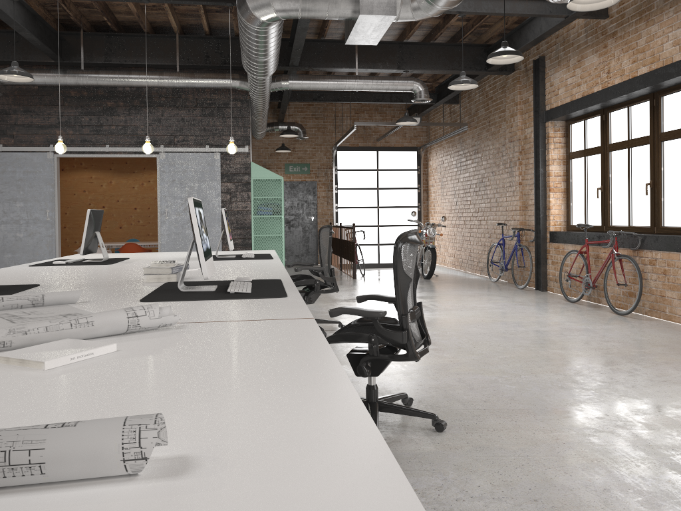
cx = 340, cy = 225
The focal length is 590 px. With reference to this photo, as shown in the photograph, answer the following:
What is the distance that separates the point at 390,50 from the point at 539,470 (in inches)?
317

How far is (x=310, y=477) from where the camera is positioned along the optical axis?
33.4 inches

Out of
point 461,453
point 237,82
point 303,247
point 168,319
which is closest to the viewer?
point 168,319

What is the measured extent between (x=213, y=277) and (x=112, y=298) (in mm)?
1009

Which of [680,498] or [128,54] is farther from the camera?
[128,54]

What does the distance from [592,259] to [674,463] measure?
5.36 m

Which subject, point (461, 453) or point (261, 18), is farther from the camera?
point (261, 18)

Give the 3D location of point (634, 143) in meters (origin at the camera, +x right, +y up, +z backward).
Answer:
(3.61, 1.01, -7.23)

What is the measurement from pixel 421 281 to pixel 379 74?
170 inches

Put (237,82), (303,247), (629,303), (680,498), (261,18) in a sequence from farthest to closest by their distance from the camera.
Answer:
(303,247) → (237,82) → (629,303) → (261,18) → (680,498)

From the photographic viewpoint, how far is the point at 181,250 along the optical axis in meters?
9.41

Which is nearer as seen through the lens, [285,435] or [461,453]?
[285,435]

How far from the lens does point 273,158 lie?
14.6 meters

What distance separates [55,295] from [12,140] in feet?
25.0

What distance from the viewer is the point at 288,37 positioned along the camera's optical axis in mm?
9990

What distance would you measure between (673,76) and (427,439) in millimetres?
5094

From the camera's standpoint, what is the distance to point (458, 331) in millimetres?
5927

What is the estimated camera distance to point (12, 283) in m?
3.62

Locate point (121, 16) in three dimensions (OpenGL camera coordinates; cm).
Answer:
(-330, 314, -888)

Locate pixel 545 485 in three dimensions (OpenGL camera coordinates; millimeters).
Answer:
(871, -1102, -2500)

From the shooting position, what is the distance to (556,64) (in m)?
8.57

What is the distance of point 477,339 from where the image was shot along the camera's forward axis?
18.1ft

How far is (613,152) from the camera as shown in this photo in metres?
7.68
